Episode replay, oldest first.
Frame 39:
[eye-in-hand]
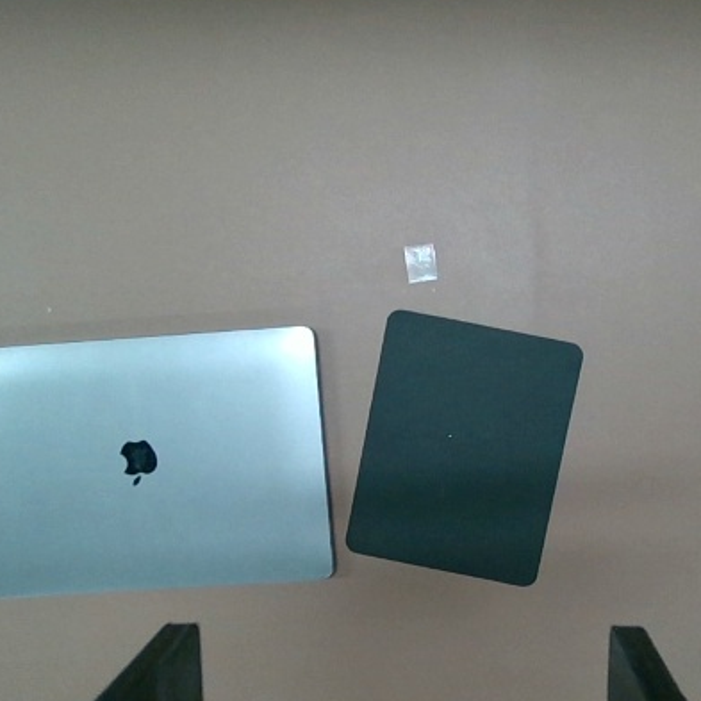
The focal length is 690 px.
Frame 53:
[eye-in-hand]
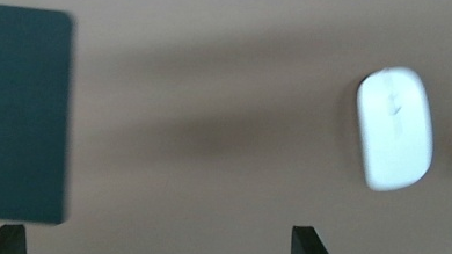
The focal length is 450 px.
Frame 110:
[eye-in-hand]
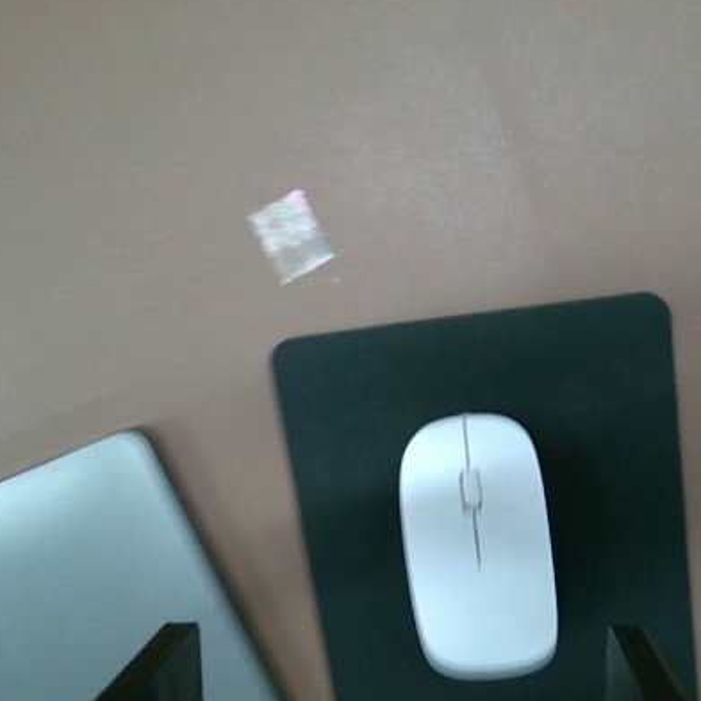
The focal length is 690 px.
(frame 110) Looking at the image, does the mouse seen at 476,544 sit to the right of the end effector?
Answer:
Yes
